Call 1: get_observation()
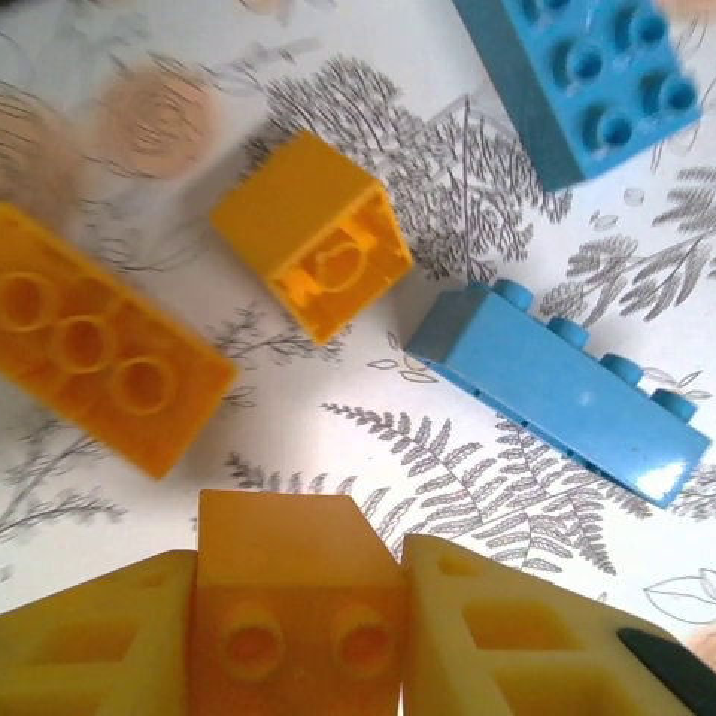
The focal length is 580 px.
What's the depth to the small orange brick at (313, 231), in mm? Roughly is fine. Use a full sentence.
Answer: The z-distance from the camera to the small orange brick at (313, 231) is 119 millimeters.
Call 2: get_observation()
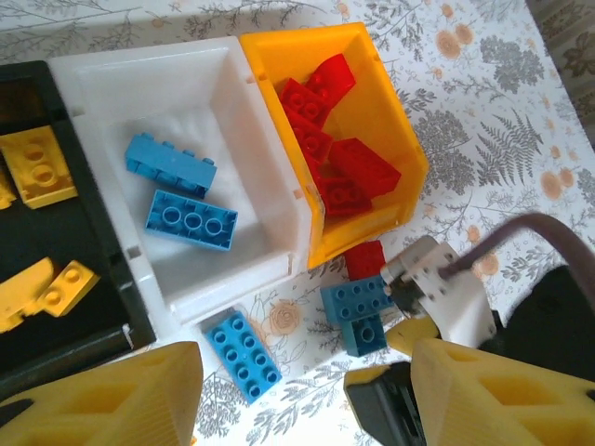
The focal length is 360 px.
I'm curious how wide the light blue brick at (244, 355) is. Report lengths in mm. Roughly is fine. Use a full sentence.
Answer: To fit around the light blue brick at (244, 355), the fingers should spread 31 millimeters.
